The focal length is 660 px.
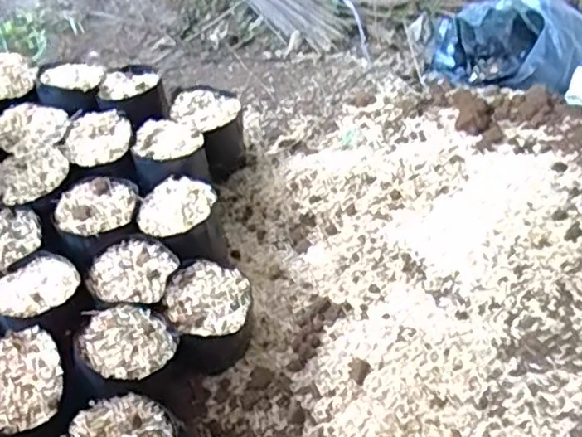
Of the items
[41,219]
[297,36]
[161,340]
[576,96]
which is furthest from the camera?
[297,36]

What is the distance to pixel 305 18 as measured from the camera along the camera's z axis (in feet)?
3.918

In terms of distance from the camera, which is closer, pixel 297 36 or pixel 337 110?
pixel 337 110

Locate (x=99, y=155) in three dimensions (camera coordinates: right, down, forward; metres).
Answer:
(-0.239, -0.079, 0.816)

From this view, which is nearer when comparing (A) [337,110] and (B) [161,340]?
(B) [161,340]

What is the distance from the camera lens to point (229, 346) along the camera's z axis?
0.729m

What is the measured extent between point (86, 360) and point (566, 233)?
488 mm

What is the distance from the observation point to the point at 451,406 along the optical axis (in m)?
0.632

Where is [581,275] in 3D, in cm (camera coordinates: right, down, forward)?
(27.5, 5.4, 62.7)

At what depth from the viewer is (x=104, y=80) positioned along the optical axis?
900 millimetres

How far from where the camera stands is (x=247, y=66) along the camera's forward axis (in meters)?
1.136

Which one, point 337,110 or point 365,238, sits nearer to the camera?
point 365,238

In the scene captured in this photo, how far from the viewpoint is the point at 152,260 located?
2.363 ft

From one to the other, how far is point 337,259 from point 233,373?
0.192 metres

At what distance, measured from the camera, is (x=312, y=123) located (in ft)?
3.286

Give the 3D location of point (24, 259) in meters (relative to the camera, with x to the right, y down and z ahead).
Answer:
(-0.290, 0.044, 0.713)

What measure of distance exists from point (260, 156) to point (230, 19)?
404 mm

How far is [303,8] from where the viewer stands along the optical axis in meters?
1.195

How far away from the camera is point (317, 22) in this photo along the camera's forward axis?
1176 mm

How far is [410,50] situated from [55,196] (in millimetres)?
745

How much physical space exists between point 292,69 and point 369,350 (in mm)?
592

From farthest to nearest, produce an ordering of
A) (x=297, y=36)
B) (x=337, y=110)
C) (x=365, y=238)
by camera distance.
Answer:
(x=297, y=36)
(x=337, y=110)
(x=365, y=238)

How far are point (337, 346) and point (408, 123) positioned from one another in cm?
37.3
